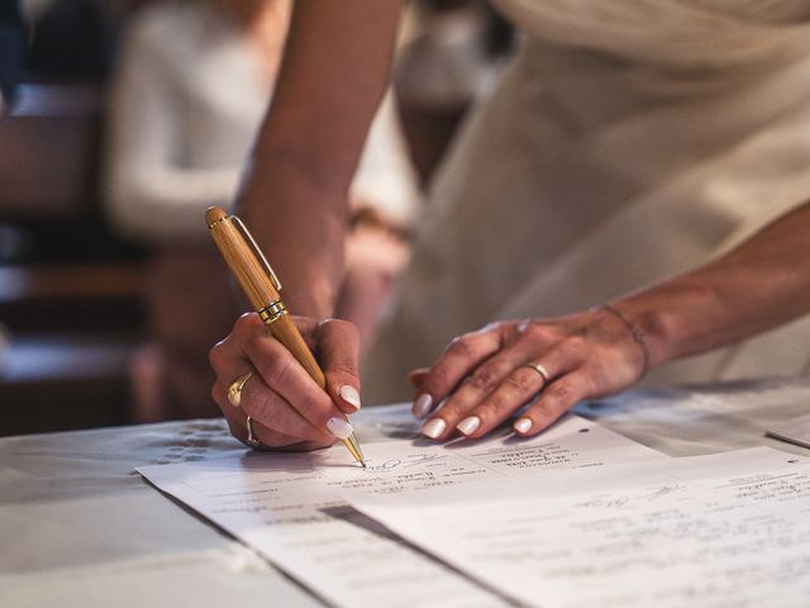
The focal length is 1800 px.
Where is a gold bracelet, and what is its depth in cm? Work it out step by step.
Pixel: (633, 332)
Edge pixels: (609, 304), (648, 367)
Size in the image = sqrt((648 - 609)**2 + (367 - 304)**2) = 74 px
Actual size ~ 3.7 cm
Distance from the camera = focal length * actual size / size in the image = 1800 * 3.7 / 74 = 90.0 cm
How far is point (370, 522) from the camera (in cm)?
69.3
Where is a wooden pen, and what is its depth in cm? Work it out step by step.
Pixel: (266, 295)
Edge pixels: (213, 207), (365, 465)
Size in the image = sqrt((365 - 213)**2 + (465 - 207)**2) = 299 px
Actual size ~ 12.8 cm
Distance from the camera = focal length * actual size / size in the image = 1800 * 12.8 / 299 = 77.1 cm
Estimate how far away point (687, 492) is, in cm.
73.2
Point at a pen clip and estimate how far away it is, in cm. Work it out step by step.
Pixel: (257, 252)
Edge pixels: (234, 215), (280, 290)
Size in the image = sqrt((280 - 234)**2 + (290 - 215)**2) = 88 px
Actual size ~ 3.8 cm
Distance from the camera = focal length * actual size / size in the image = 1800 * 3.8 / 88 = 77.7 cm
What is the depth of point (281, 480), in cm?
74.7
